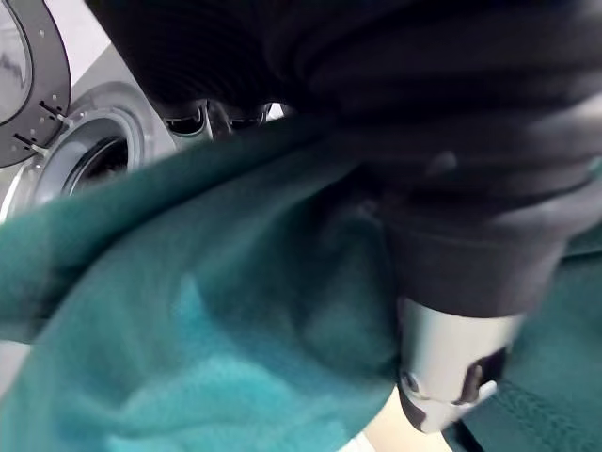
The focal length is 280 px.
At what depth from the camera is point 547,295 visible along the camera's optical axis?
0.086m

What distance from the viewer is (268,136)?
7.1 cm

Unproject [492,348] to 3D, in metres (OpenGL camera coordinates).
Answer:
(0.049, -0.030, -0.076)

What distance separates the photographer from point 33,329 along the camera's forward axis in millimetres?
78

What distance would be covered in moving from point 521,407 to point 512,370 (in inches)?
0.60

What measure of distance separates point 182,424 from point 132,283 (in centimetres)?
4.6

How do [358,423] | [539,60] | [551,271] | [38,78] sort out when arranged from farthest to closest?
[38,78], [358,423], [551,271], [539,60]

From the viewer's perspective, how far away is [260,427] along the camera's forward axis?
0.089 metres

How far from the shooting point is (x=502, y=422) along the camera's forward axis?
0.381 feet

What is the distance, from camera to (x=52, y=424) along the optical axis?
3.11 inches

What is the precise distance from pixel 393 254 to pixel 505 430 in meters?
0.108

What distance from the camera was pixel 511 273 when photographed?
6.1cm

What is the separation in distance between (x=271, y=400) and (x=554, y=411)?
11.0 cm

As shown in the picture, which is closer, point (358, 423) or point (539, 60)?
point (539, 60)

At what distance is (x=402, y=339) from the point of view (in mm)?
83

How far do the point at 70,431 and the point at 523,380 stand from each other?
155 mm

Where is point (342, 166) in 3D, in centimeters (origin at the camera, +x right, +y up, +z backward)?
(0.9, 1.7, -7.1)

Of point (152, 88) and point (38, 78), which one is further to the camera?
point (38, 78)

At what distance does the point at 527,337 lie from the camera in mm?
109

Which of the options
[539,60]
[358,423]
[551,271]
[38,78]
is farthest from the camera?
[38,78]

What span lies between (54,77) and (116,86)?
9.6 cm

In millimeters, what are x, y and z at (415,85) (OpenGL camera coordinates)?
(18, 25, -47)

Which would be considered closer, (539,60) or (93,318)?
(539,60)
